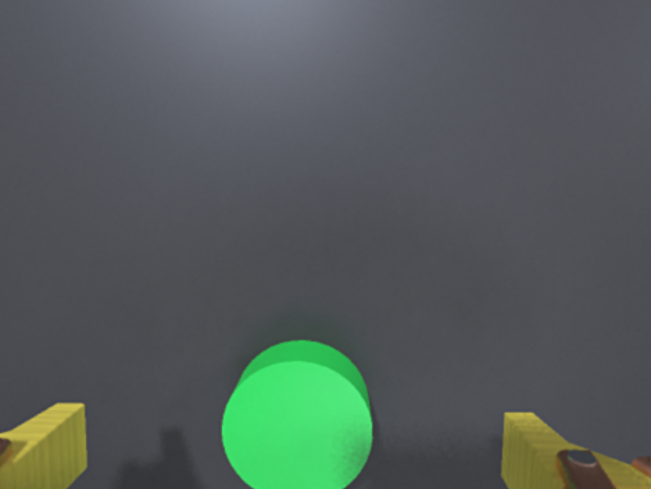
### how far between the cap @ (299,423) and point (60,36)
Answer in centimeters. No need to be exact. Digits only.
13

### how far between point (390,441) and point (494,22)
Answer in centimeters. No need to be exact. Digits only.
13

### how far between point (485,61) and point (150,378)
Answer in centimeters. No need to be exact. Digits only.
14

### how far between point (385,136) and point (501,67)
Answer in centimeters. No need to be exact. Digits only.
4

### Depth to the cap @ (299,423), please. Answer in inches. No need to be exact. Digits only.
5

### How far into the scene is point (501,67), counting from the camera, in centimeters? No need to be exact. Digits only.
13

